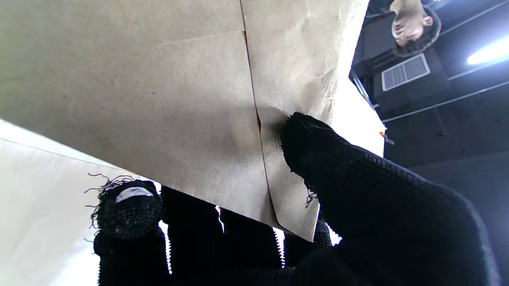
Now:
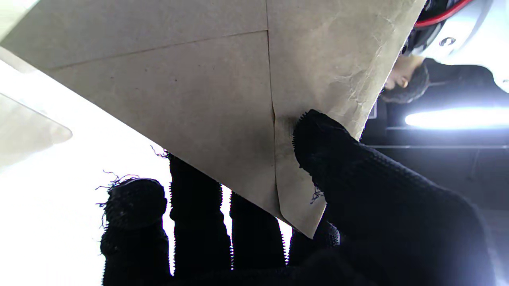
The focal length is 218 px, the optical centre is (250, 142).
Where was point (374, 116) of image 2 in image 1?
[426, 69]
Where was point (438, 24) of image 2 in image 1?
out of view
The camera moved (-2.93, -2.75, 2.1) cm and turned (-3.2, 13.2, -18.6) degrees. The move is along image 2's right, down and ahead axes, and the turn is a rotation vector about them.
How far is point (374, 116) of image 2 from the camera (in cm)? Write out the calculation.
In image 1: (426, 69)
Lens distortion: small
With the camera's turn undone = (426, 69) rotated by (3.2, -13.2, 18.6) degrees = (370, 112)
Disparity in x = 370 − 374 = -4 px, too small to triangulate
Estimated depth ≈ 367.6 cm
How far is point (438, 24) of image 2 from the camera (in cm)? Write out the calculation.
In image 1: out of view, so can't triangulate
Estimated depth ≈ 17.6 cm
